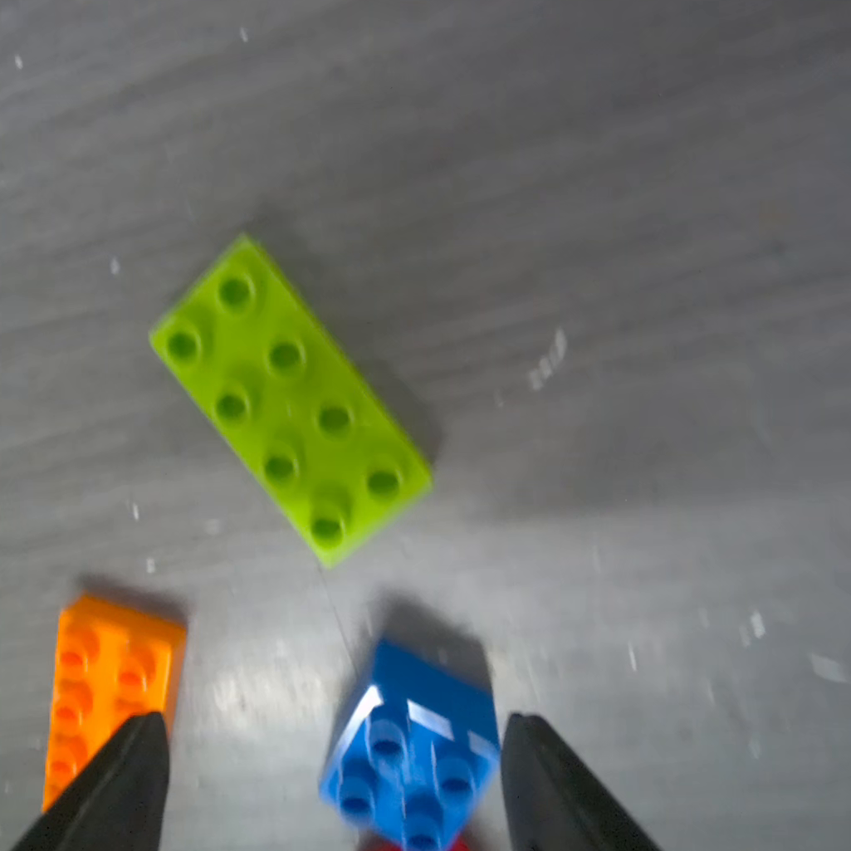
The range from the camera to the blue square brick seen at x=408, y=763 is 12.1 cm.
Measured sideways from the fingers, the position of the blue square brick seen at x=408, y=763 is 1.1 cm right.
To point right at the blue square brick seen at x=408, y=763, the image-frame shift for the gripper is down.
